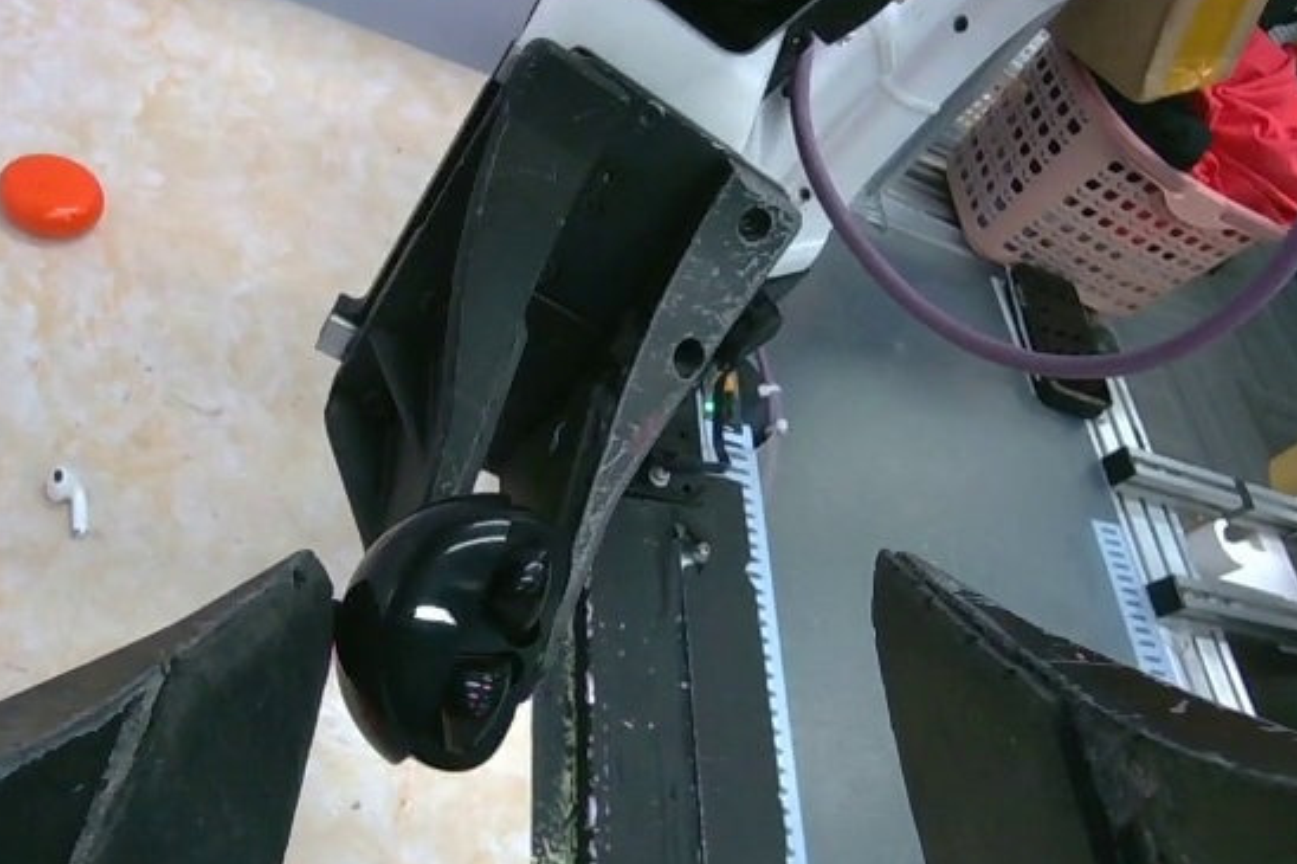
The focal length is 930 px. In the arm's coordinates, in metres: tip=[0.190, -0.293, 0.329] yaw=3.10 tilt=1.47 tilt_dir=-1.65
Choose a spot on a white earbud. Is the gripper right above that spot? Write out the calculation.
White earbud: pixel (62, 486)
Spot straight below the gripper: (561, 627)
Offset right in the picture: about -0.152 m
Offset up in the picture: about 0.155 m
Picture right, in the arm's axes = (cos(yaw), sin(yaw)) = (cos(3.10), sin(3.10)) = (-0.999, 0.042)
Picture up, in the arm's axes = (-sin(yaw), cos(yaw)) = (-0.042, -0.999)
Move = offset right * picture right + offset up * picture up = -0.152 * (-0.999, 0.042) + 0.155 * (-0.042, -0.999) = (0.145, -0.161) m
Goal = tip + move = (0.190, -0.293) + (0.145, -0.161) = (0.335, -0.454) m
Length of the move = sqrt(0.145^2 + (-0.161)^2) = 0.217 m
Lined up (within 0.02 m)? 0.217 >= 0.02, so no
